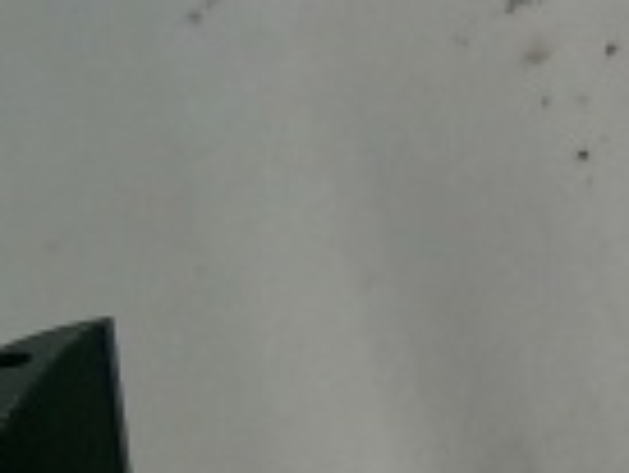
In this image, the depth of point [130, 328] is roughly 21.1 centimetres.
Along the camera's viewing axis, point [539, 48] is 19.9 centimetres out.
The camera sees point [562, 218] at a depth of 19.9 centimetres.
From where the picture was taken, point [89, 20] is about 21.1 centimetres away.
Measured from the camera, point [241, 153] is 20.8 centimetres away.
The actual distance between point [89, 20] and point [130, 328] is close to 6.3 centimetres.
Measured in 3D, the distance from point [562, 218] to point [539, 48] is 3.4 centimetres.
